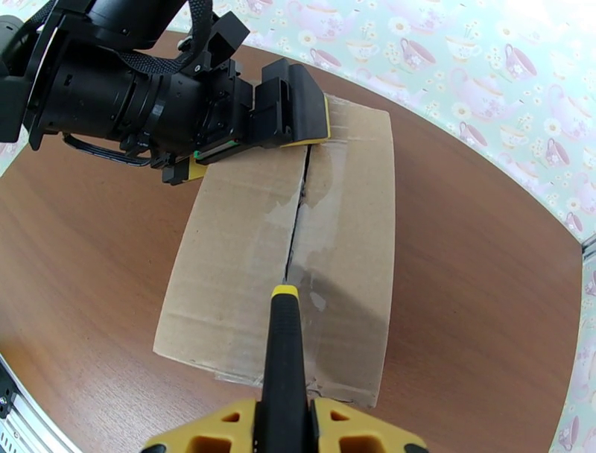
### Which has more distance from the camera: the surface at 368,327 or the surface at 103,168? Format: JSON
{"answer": "surface at 103,168"}

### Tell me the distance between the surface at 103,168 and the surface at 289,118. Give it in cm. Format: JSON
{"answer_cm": 34.1}

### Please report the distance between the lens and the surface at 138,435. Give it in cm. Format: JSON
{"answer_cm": 26.1}

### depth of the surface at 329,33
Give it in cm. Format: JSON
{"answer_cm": 46.9}

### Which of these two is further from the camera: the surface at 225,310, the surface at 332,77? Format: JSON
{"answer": "surface at 332,77"}

